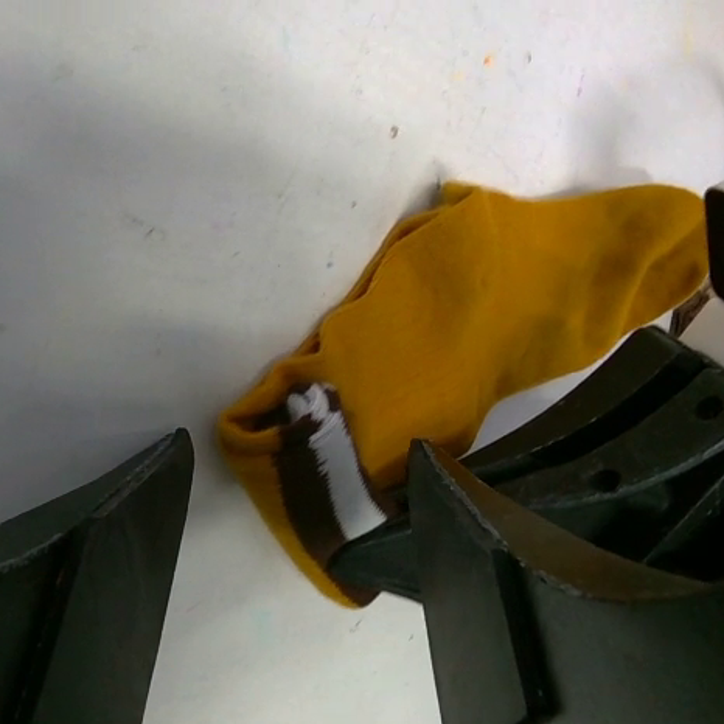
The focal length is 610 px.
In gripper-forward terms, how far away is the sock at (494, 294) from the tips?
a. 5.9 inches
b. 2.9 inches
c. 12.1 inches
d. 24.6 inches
b
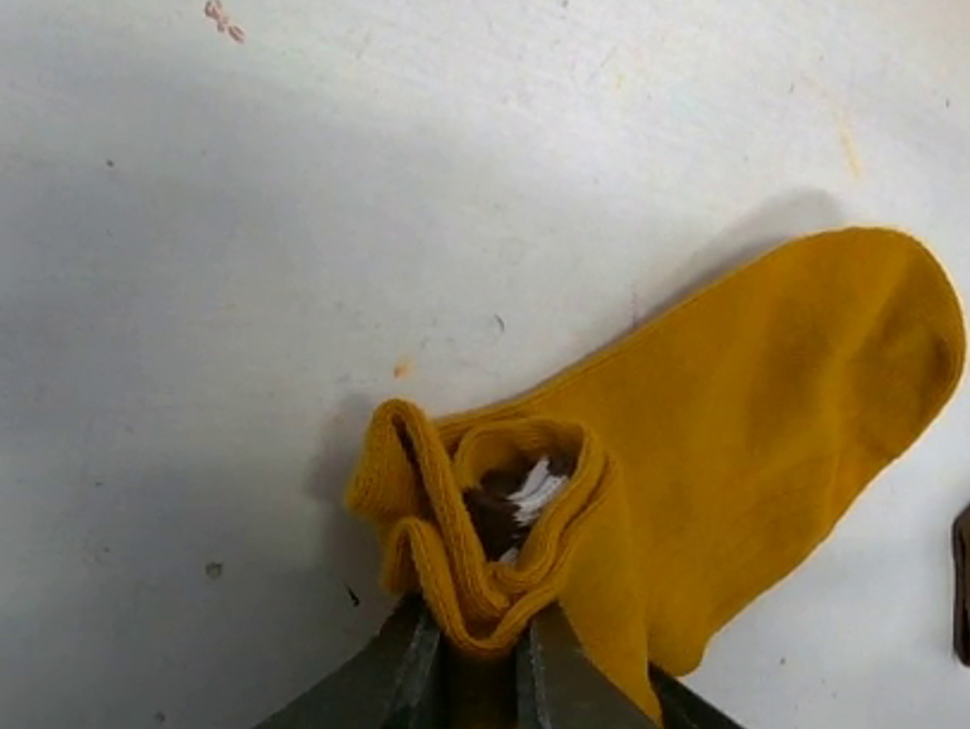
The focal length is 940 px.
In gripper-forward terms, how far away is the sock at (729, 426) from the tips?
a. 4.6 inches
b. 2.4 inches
b
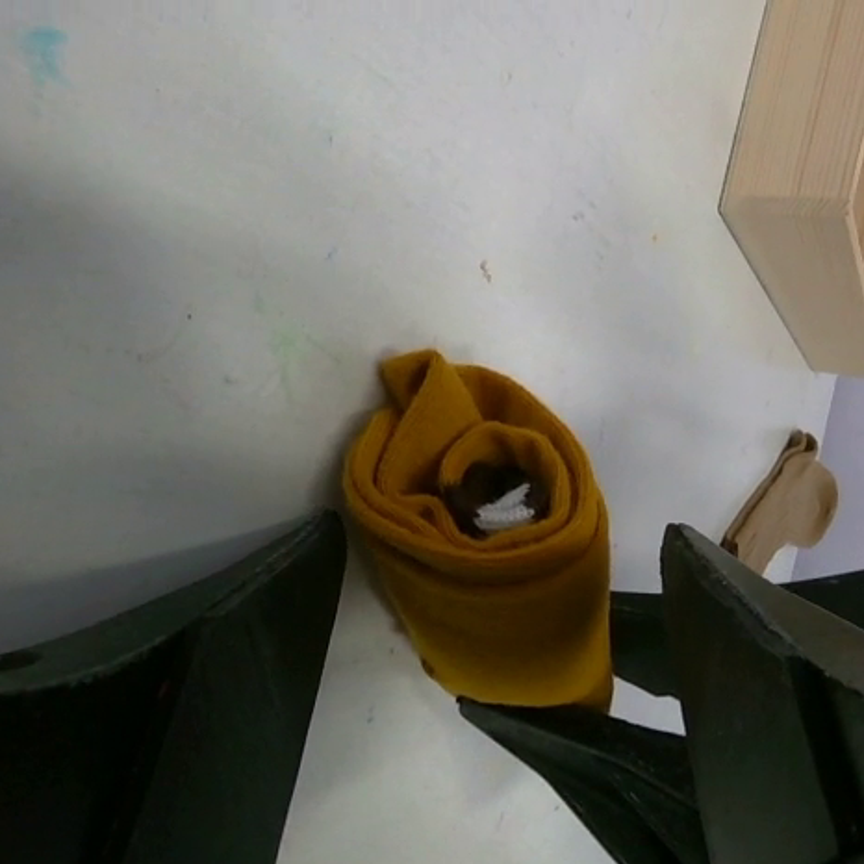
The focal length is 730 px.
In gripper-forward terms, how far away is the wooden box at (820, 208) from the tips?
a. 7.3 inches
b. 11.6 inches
a
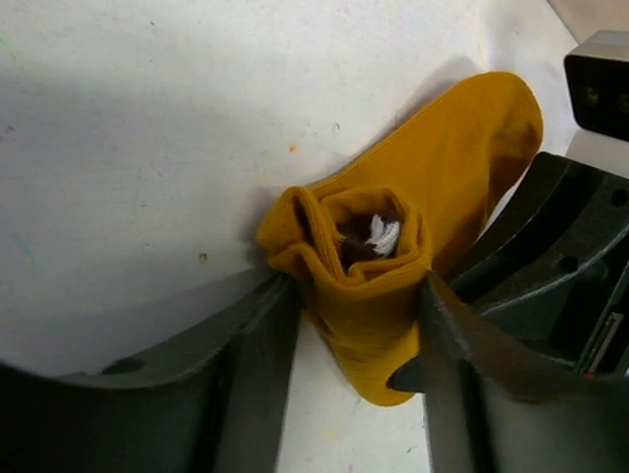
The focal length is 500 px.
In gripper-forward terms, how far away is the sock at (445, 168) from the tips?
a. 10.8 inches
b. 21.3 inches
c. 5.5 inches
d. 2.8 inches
d
